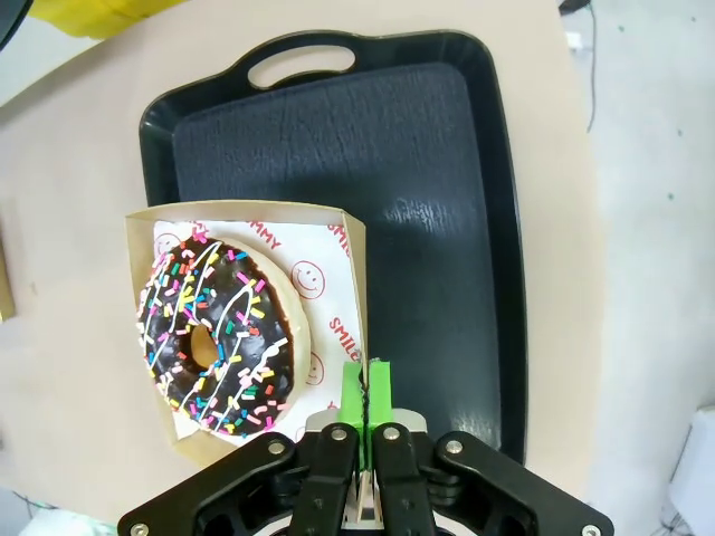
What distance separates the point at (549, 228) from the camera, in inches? 12.0 inches
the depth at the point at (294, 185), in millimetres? 311 millimetres
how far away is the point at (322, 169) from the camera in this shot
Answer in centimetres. 30.7 centimetres
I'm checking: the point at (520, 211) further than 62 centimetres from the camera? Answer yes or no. no
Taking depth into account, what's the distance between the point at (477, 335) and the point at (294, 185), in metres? 0.191 metres
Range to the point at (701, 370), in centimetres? 116.9 centimetres
